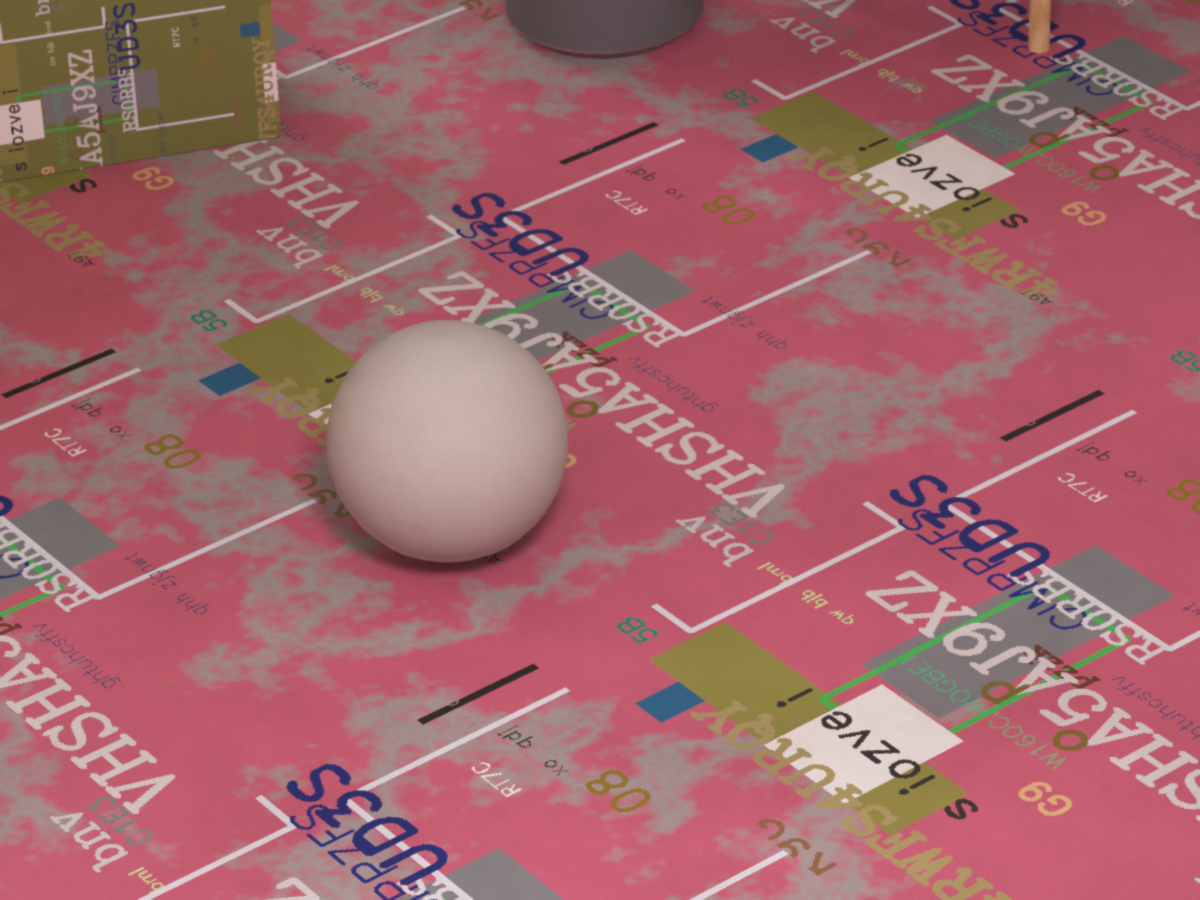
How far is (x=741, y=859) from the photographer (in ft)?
3.842

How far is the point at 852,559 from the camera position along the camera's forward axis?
4.197ft

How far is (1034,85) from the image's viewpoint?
1497mm

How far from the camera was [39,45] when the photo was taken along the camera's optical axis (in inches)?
56.72

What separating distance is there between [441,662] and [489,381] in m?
0.077

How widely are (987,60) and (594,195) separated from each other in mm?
151

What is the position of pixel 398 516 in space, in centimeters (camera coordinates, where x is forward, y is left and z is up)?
(125.0, 5.4, -1.8)

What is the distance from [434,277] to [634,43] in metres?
0.146

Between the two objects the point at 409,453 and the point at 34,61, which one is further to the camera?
the point at 34,61

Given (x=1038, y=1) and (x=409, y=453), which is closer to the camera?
(x=409, y=453)

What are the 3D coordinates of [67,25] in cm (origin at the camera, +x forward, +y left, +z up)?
(144.0, 16.6, 13.2)

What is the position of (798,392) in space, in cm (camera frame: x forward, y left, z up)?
(135.0, -5.8, 1.7)

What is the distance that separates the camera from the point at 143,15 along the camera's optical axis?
144.5 centimetres

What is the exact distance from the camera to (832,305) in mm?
1389

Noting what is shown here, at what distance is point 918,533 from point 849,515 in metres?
0.021

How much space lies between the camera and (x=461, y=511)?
1246 mm

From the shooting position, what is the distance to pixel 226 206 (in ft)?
4.750

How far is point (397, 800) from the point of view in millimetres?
1195

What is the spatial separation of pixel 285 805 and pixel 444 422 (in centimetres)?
11.6

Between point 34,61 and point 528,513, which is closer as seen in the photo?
point 528,513

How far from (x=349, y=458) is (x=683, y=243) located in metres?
0.203
